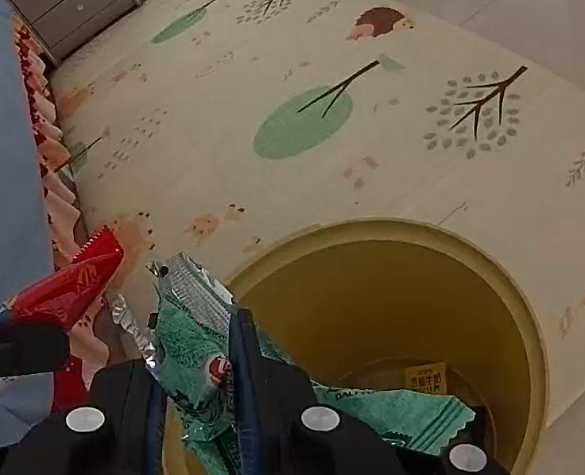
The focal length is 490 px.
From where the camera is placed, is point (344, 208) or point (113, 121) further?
point (113, 121)

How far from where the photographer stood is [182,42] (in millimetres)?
1311

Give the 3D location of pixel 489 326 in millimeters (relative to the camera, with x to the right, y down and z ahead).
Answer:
(161, 72, 368)

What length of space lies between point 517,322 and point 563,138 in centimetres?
50.2

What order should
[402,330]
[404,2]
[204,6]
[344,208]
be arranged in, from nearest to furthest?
[402,330] < [344,208] < [404,2] < [204,6]

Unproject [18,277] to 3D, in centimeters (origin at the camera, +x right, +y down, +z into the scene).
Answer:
(-31.3, 5.1, 50.1)

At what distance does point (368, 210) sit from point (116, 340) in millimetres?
447

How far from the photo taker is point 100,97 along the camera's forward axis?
4.277ft

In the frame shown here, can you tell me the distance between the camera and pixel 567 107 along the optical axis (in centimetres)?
70.1

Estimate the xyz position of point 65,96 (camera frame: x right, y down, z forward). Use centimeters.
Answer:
(-73.0, -46.2, 142.4)

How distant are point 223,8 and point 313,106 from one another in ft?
2.166

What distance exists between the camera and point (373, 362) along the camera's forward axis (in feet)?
1.816

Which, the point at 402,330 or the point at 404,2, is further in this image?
the point at 404,2

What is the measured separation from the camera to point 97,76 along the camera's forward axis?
1.412 m

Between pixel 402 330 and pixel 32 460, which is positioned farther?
pixel 402 330

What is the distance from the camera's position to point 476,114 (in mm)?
766

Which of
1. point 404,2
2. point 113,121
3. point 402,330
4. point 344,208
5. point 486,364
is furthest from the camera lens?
point 113,121

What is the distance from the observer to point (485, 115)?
758 millimetres

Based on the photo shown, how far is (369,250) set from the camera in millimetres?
401

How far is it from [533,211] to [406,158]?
0.754ft

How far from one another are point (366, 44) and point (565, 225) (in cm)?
59.1

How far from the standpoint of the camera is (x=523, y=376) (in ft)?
0.999

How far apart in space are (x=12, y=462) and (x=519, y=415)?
0.334m
